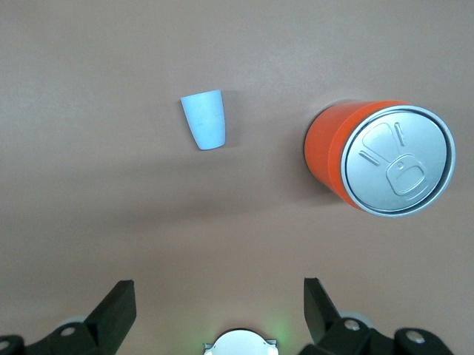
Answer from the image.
Would moving the light-blue cup a bit to the left, as the camera sees it, bring it sideways closer to the grey pull-tab lid?
(a) no (b) yes
=> (a)
For someone standing across from the camera and looking straight back at it, is the light-blue cup to the left or right of the grey pull-tab lid?
(a) left (b) right
=> (b)
